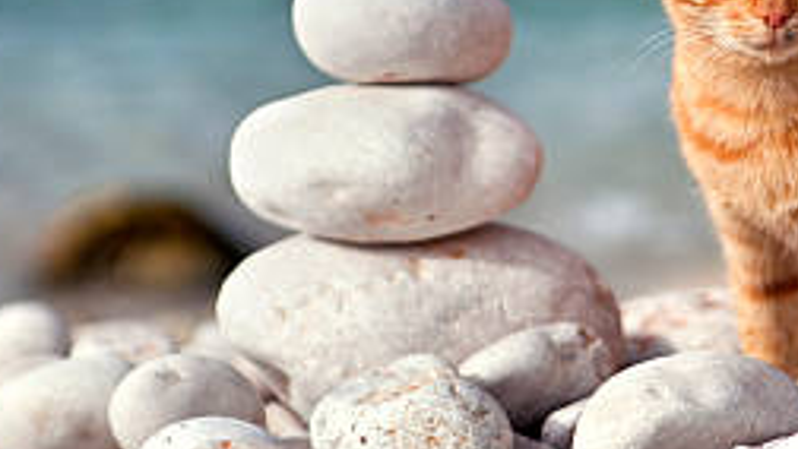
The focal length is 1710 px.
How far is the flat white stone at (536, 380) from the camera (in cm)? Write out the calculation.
Opposite edges: (489, 395), (603, 339)
Real span: about 27.1 cm
Apparent span = sqrt((603 - 489)^2 + (395 - 339)^2) = 127 px
Distance from the camera = focal length * real span / apparent span = 1710 * 27.1 / 127 = 364.9 cm
